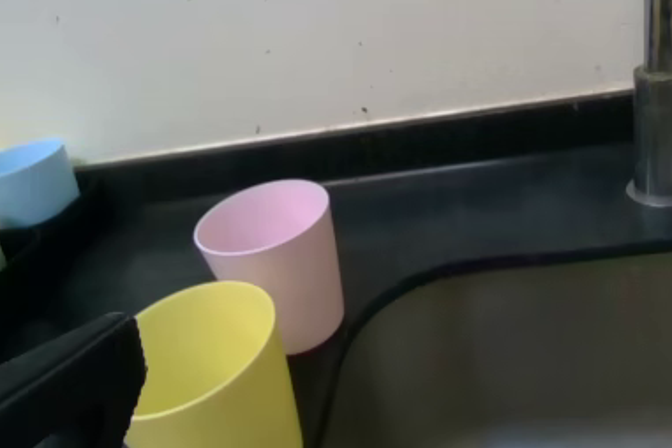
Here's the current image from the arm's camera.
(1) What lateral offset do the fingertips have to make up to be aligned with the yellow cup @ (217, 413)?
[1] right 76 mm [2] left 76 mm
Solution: 2
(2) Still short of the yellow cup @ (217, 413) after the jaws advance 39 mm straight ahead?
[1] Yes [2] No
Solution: 1
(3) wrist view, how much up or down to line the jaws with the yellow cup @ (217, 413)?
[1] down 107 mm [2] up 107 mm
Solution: 1
